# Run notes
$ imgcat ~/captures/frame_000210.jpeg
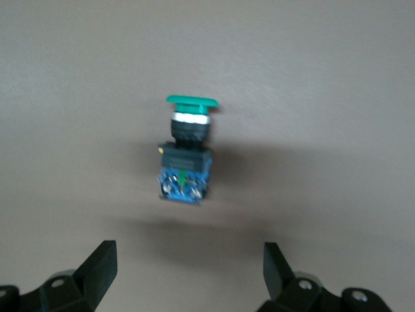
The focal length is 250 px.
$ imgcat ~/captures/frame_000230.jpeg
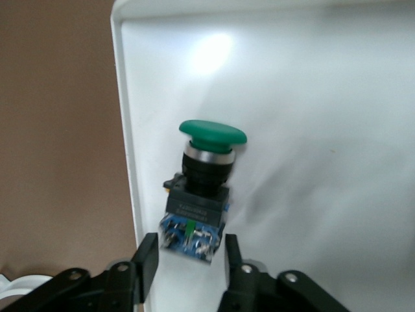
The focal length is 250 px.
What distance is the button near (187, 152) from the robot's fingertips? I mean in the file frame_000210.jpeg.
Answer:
6.6 centimetres
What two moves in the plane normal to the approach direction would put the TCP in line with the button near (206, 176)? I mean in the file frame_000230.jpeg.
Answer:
right 0.9 centimetres / up 5.0 centimetres
